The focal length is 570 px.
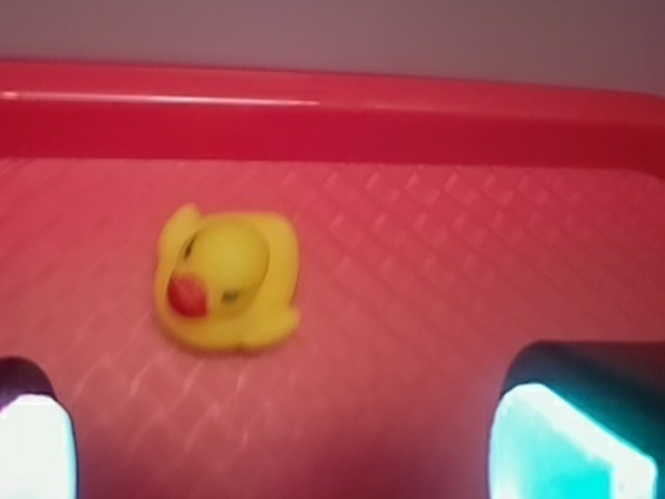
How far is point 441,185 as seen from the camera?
0.175 m

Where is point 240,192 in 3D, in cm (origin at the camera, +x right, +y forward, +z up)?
(-2.6, 15.7, 1.6)

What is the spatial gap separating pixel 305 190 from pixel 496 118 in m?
0.062

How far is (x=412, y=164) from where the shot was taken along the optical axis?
0.573 feet

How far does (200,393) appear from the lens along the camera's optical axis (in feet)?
0.454

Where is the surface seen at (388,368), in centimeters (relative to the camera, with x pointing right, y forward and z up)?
(1.5, 15.3, -3.1)

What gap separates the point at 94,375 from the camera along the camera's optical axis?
0.133 meters

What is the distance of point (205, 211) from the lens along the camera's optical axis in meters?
0.153

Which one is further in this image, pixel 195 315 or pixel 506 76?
pixel 506 76

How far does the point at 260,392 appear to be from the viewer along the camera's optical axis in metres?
0.142

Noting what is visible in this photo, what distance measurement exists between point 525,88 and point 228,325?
11.8 centimetres

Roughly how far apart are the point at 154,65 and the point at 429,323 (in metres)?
0.104

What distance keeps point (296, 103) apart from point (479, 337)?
0.082 m

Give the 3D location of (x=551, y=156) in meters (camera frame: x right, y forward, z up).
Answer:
(0.070, 0.185, 0.030)

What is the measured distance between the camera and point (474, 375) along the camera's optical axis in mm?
158

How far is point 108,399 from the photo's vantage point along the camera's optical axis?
0.434ft

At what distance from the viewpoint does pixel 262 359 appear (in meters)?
0.145

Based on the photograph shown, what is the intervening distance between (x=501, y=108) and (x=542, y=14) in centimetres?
2.9

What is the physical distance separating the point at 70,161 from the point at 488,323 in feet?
0.409
